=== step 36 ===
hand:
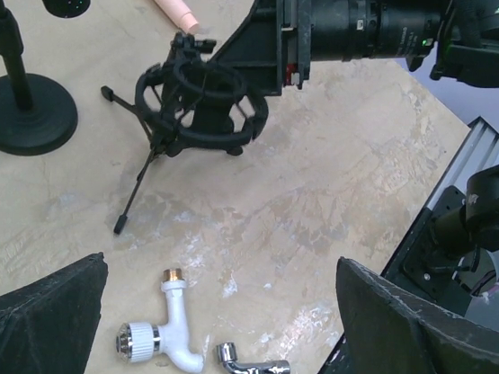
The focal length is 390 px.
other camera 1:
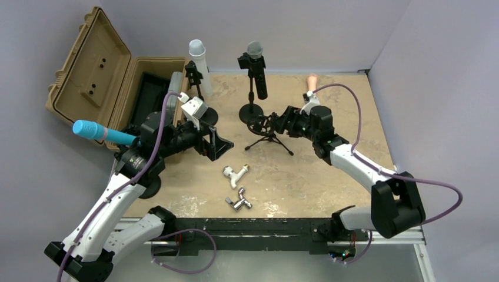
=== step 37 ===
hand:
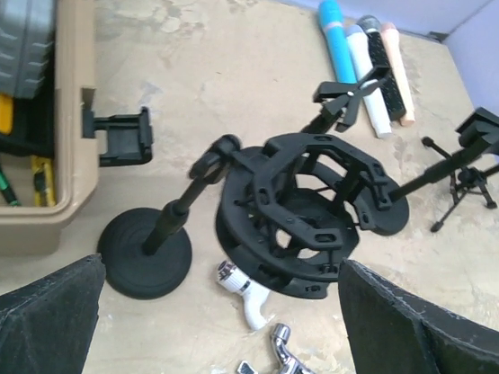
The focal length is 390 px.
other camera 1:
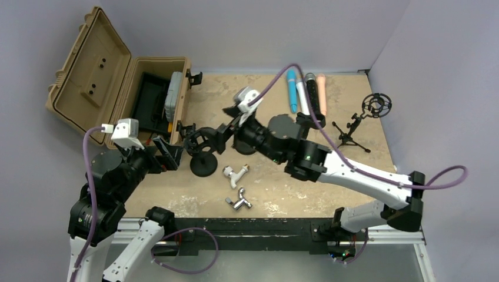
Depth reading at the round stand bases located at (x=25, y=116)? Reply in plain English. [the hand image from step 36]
The z-distance from the camera to the round stand bases located at (x=25, y=116) is 43.9 centimetres.

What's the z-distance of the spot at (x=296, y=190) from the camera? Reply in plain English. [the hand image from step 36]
The range from the camera to the spot at (x=296, y=190) is 54.2 centimetres.

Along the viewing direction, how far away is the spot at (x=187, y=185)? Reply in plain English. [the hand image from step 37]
From where the picture was taken, the spot at (x=187, y=185) is about 51.7 centimetres away.

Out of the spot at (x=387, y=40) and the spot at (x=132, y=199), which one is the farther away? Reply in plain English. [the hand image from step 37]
Between the spot at (x=132, y=199) and the spot at (x=387, y=40), the one that lies farther from the camera is the spot at (x=387, y=40).

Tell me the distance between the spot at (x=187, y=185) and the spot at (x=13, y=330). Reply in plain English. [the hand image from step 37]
From the spot at (x=187, y=185) to the spot at (x=13, y=330) it is 43.6 centimetres.

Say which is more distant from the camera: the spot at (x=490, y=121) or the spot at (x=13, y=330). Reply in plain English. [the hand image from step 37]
Of the spot at (x=490, y=121) and the spot at (x=13, y=330), the one with the larger depth is the spot at (x=490, y=121).

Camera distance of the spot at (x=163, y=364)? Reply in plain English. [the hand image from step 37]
The distance between the lens and the spot at (x=163, y=364) is 41.5 centimetres.

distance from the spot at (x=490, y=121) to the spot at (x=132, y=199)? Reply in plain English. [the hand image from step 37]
A straight line from the spot at (x=490, y=121) to the spot at (x=132, y=199) would be 43.8 centimetres long.

